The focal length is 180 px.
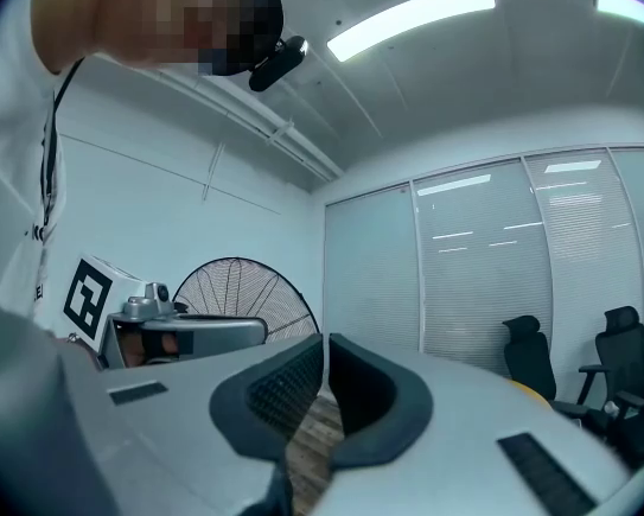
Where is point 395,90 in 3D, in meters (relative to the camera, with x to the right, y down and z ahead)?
(0.912, -2.055, 1.584)

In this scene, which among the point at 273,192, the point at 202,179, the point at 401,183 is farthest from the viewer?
the point at 273,192

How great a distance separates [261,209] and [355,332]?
165.7 centimetres

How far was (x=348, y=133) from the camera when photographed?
218.6 centimetres

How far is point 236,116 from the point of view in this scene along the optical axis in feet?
4.091

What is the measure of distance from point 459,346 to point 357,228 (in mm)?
1506

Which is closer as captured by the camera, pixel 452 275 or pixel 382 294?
pixel 452 275

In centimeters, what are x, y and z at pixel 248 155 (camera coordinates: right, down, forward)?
(-83.9, -114.3, 175.4)

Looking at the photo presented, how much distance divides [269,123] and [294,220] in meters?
1.128

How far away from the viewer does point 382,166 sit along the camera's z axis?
5.952ft

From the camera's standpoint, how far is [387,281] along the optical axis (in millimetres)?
1663

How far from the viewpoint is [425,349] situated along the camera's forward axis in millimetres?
1359

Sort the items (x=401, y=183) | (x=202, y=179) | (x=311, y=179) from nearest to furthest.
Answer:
(x=202, y=179) → (x=401, y=183) → (x=311, y=179)

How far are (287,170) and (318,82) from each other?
3.959ft

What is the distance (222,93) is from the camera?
3.376 feet

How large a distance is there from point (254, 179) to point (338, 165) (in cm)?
113.5

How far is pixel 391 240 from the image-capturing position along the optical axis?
1679 mm

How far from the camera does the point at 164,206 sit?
1135 millimetres

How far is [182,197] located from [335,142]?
2.116 meters

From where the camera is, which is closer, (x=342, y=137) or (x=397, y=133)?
(x=397, y=133)

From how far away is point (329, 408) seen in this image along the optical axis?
156.4 cm

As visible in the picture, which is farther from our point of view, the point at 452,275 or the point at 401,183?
the point at 401,183

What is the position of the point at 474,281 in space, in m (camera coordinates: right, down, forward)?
(1.221, 0.209, 1.170)
